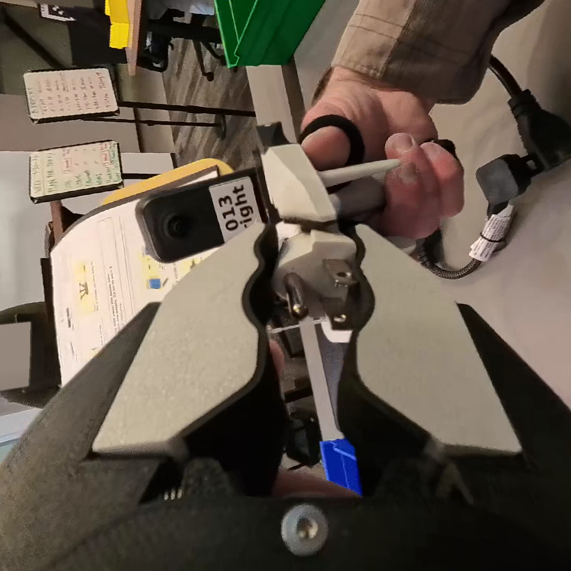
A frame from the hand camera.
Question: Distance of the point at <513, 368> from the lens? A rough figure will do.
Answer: around 3 inches

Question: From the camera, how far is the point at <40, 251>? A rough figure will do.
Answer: around 166 inches

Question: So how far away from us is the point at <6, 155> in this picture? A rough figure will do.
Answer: around 169 inches

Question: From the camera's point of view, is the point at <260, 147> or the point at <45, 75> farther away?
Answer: the point at <45, 75>

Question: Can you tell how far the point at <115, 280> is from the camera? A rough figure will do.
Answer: around 22 inches

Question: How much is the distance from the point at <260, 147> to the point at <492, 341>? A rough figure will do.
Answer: around 6 inches

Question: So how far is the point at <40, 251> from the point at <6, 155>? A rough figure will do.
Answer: around 45 inches

